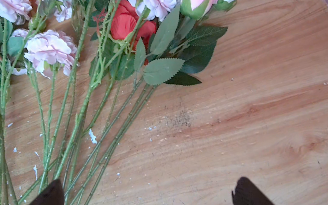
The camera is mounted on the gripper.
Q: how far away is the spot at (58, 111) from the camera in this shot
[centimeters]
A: 34.4
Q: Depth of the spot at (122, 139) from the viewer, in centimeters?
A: 31.4
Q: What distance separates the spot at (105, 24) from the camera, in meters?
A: 0.275
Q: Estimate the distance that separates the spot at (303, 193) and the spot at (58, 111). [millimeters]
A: 345
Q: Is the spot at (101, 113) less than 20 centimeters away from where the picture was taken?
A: No.
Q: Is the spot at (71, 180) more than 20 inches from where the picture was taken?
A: No.
